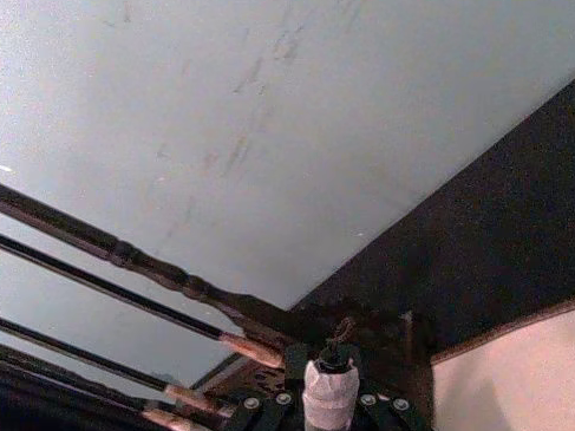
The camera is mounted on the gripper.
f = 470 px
[request] For this image, determine the depth of the point at (332, 122). No need to be exact.
[reply] 37 cm.
[request] For this image, determine the depth of the point at (541, 241). No need to be exact.
[reply] 26 cm.
[request] For this image, determine the depth of the point at (359, 285). No need to be exact.
[reply] 44 cm.
